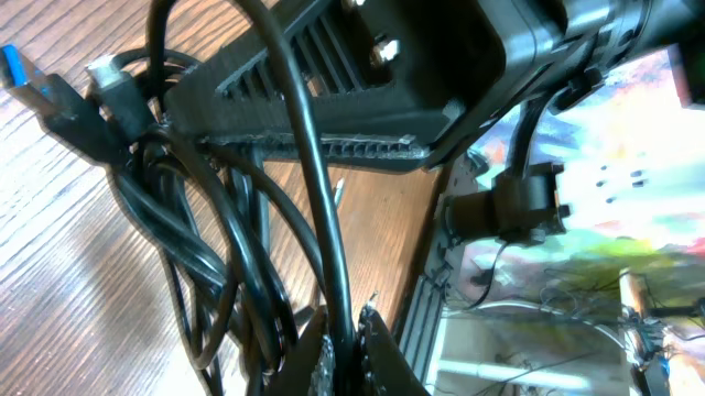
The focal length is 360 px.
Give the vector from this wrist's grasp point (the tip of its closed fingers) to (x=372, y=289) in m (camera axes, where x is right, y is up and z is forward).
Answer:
(0.023, -0.069, 0.308)

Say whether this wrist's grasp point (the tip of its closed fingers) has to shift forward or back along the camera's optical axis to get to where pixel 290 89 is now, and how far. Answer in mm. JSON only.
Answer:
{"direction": "back", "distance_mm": 19}

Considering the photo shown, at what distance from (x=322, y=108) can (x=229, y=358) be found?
0.834 feet

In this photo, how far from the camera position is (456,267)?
48.4 cm

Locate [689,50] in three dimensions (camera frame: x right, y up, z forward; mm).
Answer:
(141, 63, 149)

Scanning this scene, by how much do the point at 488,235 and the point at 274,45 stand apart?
39.7 centimetres

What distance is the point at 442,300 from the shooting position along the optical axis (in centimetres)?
45.3

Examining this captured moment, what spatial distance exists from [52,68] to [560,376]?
166.0 cm

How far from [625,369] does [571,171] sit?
1.188 meters

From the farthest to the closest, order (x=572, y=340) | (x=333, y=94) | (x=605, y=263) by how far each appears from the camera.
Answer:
(x=572, y=340) → (x=605, y=263) → (x=333, y=94)

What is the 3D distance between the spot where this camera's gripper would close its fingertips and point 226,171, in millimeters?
56

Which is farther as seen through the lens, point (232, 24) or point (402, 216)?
point (402, 216)

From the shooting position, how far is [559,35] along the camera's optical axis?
82mm

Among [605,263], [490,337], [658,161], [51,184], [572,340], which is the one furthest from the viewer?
[490,337]

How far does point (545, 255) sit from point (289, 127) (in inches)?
63.04

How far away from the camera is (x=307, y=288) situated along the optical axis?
1.137ft

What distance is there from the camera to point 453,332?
6.067ft

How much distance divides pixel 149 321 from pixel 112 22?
0.746 ft

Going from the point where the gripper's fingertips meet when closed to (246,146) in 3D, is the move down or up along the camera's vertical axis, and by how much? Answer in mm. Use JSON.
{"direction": "up", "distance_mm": 49}

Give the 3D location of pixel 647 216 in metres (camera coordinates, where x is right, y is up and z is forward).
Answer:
(0.274, -0.016, 0.330)

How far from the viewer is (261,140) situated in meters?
0.103

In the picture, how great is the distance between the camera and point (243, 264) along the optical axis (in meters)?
0.101

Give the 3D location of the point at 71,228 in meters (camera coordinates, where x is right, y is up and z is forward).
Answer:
(-0.185, -0.019, 0.231)

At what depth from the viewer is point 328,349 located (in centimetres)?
7.5

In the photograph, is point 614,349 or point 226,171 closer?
point 226,171

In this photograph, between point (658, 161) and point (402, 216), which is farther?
point (402, 216)

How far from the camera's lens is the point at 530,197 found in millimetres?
377
